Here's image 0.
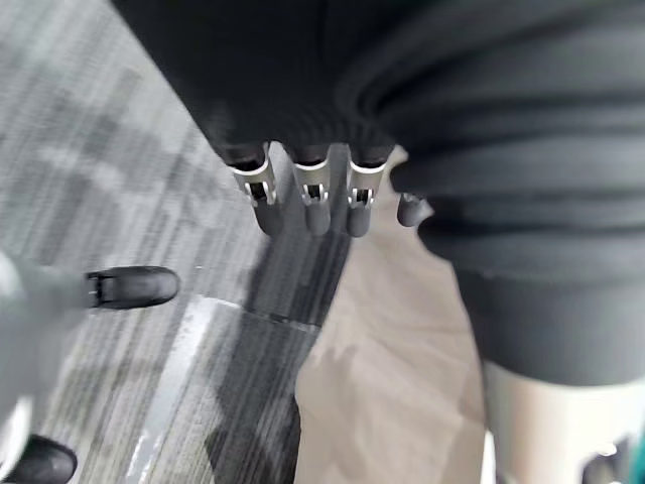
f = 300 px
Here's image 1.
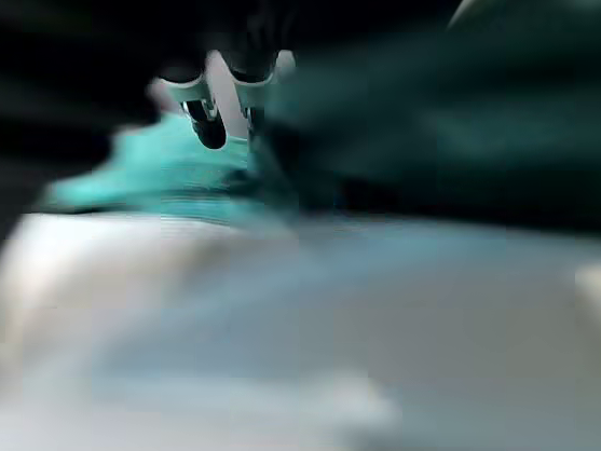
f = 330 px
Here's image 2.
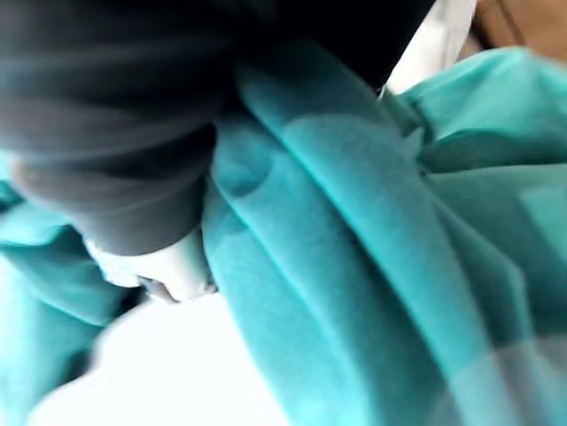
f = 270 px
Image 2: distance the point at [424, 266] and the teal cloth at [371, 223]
That's roughly 15 millimeters.

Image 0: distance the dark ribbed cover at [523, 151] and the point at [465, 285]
I get 32 millimeters.

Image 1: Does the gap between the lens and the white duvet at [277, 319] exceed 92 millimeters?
yes

